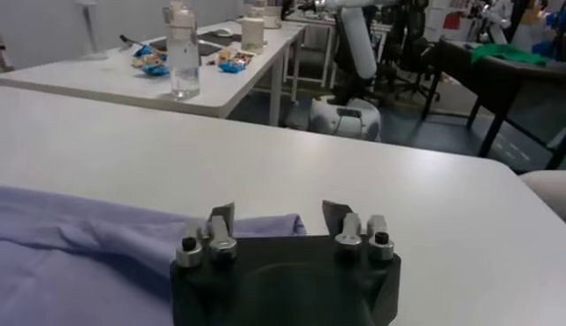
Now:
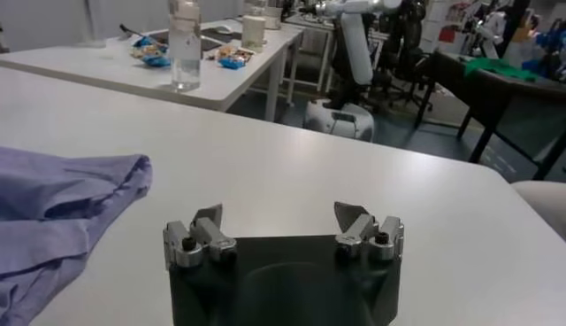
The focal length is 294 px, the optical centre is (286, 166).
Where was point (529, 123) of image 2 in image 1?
[541, 108]
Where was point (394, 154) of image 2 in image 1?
[400, 153]
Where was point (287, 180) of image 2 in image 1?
[289, 186]
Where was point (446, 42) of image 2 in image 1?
[451, 30]
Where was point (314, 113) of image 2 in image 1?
[319, 111]
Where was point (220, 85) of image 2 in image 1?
[220, 91]
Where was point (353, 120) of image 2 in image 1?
[358, 116]
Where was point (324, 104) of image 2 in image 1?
[328, 100]
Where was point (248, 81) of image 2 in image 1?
[248, 84]
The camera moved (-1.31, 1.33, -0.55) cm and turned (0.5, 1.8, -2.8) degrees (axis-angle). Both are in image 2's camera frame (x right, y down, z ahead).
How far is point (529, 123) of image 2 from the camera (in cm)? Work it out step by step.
Same point in image 1: (541, 108)
Lens distortion: small
With the camera's turn undone = (541, 108) rotated by (-0.5, -1.8, 2.8) degrees = (527, 124)
Shift in x = 527 - 529 = -2 px, too small to triangulate
Depth by eye ≈ 206.8 cm
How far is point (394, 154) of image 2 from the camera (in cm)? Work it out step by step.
Same point in image 1: (400, 153)
Lens distortion: small
With the camera's turn undone = (400, 153) rotated by (-0.5, -1.8, 2.8) degrees = (390, 161)
Shift in y = 161 - 154 = 7 px, too small to triangulate
Depth by eye ≈ 56.7 cm
